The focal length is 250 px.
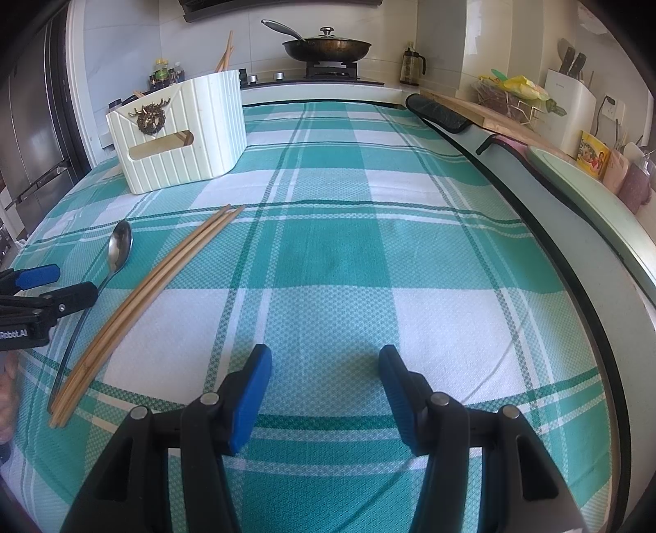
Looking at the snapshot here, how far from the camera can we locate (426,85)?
2.472 feet

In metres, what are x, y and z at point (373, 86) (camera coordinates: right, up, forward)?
(0.138, 0.546, 0.528)

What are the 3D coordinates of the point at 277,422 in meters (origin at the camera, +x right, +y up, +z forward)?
(-0.021, -0.064, 0.102)

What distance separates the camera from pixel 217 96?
192 millimetres

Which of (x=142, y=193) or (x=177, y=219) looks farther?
(x=142, y=193)

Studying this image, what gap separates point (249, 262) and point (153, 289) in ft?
0.245

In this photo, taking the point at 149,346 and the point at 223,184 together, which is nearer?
the point at 149,346

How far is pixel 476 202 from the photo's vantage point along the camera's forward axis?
22.5 cm

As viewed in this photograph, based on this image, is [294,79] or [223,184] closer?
[223,184]

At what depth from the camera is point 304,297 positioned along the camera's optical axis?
0.484 feet

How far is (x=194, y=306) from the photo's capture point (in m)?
0.143

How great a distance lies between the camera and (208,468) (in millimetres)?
45

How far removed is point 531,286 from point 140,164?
1.379 feet

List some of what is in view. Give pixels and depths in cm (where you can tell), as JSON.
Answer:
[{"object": "lidded pan", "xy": [328, 47]}, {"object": "holder", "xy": [181, 131], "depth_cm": 20.3}, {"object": "knife block", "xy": [570, 107]}]

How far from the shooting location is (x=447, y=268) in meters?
0.162

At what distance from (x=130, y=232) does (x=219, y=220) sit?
84 mm

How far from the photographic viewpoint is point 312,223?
0.638ft

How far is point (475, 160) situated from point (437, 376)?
336 mm
